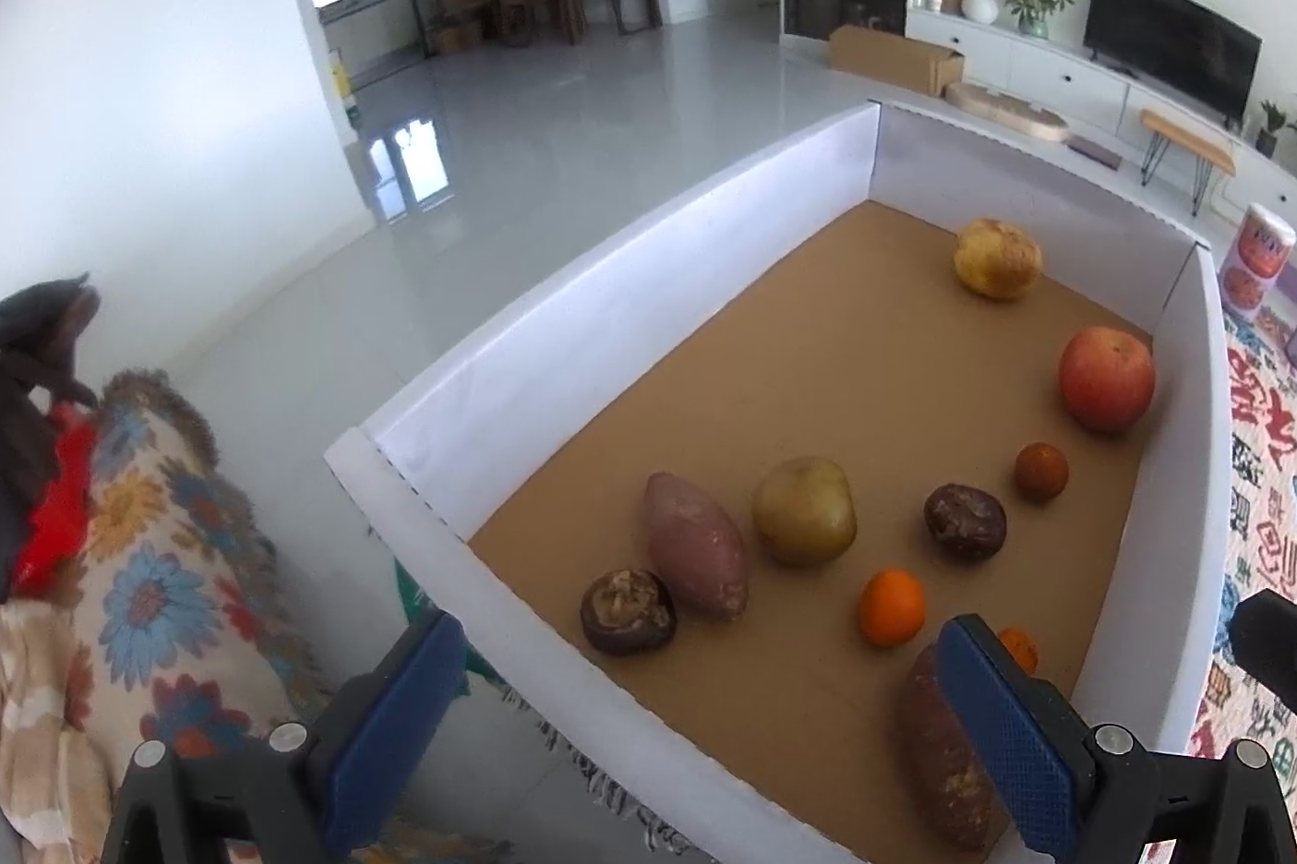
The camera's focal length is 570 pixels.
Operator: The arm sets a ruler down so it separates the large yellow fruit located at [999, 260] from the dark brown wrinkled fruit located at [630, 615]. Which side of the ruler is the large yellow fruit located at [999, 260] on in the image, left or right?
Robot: right
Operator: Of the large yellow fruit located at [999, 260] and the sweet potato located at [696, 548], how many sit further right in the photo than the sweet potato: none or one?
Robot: one
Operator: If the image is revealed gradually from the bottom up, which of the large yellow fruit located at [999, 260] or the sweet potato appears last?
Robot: the large yellow fruit
